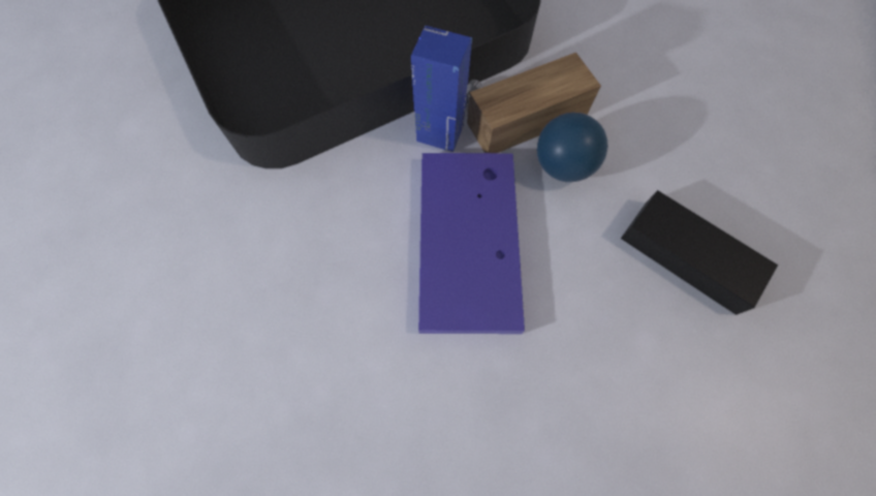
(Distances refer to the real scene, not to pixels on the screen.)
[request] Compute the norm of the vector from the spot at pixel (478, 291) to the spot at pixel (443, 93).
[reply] 18 centimetres
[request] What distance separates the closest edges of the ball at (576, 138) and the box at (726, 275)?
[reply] 6 centimetres
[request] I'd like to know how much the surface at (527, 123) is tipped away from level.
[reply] 90°
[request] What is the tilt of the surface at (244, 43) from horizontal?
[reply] 0°
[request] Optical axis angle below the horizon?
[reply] 68°
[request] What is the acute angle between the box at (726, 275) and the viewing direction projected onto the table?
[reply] 52°
